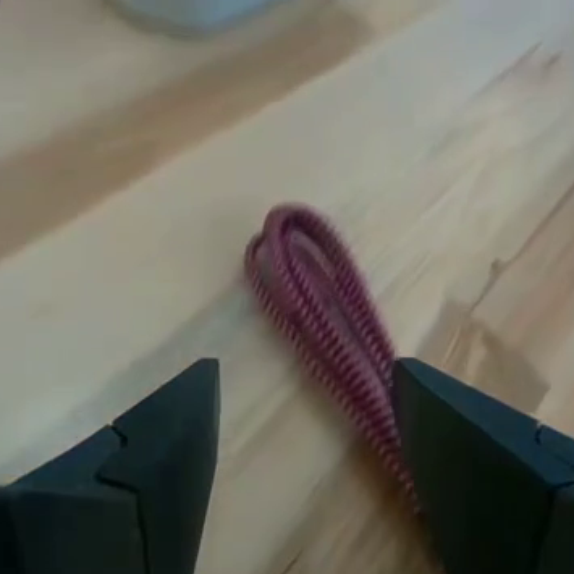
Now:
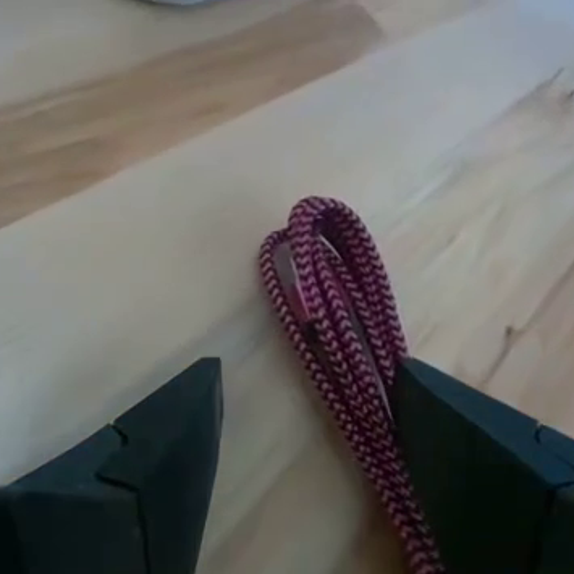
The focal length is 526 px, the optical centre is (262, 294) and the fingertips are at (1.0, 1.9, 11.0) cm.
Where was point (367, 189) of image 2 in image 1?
[360, 166]
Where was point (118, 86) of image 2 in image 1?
[143, 106]
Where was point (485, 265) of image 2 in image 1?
[473, 214]
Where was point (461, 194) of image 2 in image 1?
[448, 157]
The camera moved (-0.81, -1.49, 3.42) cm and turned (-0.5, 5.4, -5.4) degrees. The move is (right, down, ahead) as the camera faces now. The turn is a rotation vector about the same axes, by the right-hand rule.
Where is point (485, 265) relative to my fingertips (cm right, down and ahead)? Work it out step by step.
In image 1: (473, 214)
Lens distortion: small
Without the rotation = (473, 214) rotated by (0.5, -5.4, 5.4) degrees = (424, 229)
Parallax in x = 424 - 485 = -61 px
Pixels from centre = 424 - 262 = 162 px
Depth = (focal length · move right - pixels from centre · move ahead) / parallax = (526 · (-0.81) - 162 · 3.42) / (-61) = (-426.06 - 554.04) / (-61) = -980.1 / (-61) = 16.1 cm
Right of the camera = (x - centre x) · depth / focal length = (485 - 262) · 16.1 / 526 = 6.8 cm
Down from the camera = (y - centre y) · depth / focal length = (265 - 294) · 16.1 / 526 = -0.9 cm
From the fingertips = (right, down, depth) - fingertips = (6.8, -0.9, 16.1) - (1.0, 1.9, 11.0) = (5.8, -2.8, 5.1) cm
Between the fingers? no
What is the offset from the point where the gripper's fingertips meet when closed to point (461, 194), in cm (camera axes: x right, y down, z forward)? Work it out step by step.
In image 1: (448, 157)
Lens distortion: small
Without the rotation = (448, 157) rotated by (0.5, -5.4, 5.4) degrees = (406, 172)
Parallax in x = 406 - 461 = -55 px
Pixels from centre = 406 - 262 = 144 px
Depth = (focal length · move right - pixels from centre · move ahead) / parallax = (526 · (-0.81) - 144 · 3.42) / (-55) = (-426.06 - 492.48) / (-55) = -918.54 / (-55) = 16.7 cm
Right of the camera = (x - centre x) · depth / focal length = (461 - 262) · 16.7 / 526 = 6.3 cm
Down from the camera = (y - centre y) · depth / focal length = (194 - 294) · 16.7 / 526 = -3.2 cm
From the fingertips = (right, down, depth) - fingertips = (6.3, -3.2, 16.7) - (1.0, 1.9, 11.0) = (5.3, -5.1, 5.7) cm
Between the fingers? no
